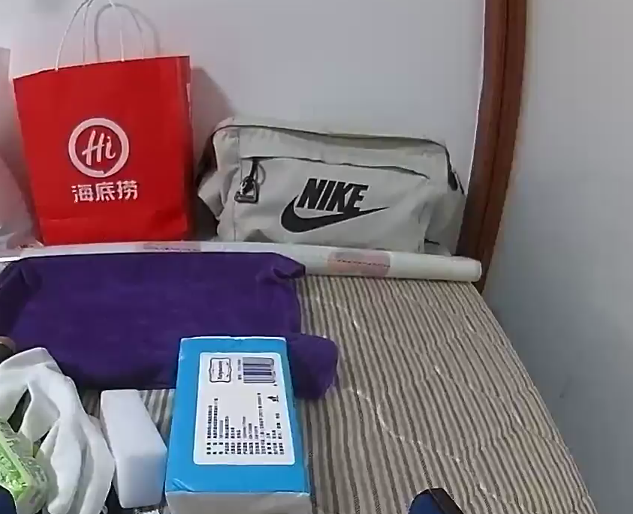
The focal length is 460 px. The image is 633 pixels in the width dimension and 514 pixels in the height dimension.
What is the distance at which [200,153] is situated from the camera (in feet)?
2.284

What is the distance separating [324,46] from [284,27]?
2.63 inches

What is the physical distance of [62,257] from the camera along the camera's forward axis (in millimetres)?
526

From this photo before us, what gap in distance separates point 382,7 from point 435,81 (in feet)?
0.489

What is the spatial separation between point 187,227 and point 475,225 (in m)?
0.502

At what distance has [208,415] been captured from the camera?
0.291 m

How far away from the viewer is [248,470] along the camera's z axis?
255 mm

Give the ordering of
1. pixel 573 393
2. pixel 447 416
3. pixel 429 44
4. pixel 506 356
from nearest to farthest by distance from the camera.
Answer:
pixel 447 416 < pixel 506 356 < pixel 573 393 < pixel 429 44

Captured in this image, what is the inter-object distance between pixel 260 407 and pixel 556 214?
0.548 metres

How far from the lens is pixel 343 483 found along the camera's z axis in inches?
12.68

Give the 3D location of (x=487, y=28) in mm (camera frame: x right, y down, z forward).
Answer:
(307, -399, 687)

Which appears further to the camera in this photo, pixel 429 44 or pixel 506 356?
pixel 429 44

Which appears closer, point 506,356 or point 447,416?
point 447,416

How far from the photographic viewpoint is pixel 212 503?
0.792ft

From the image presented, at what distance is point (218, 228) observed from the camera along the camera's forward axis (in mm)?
645

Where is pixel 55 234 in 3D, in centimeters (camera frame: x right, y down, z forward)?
(-38.0, -4.7, 60.8)

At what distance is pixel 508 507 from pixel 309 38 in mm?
658

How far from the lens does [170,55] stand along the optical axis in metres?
0.637

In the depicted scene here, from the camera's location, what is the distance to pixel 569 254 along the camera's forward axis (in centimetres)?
60.0

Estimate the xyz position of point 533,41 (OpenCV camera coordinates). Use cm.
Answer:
(36.4, -36.0, 63.5)

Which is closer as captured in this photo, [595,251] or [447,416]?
[447,416]

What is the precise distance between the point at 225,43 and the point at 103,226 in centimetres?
33.4

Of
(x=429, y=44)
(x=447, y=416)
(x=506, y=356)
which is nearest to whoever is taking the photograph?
(x=447, y=416)
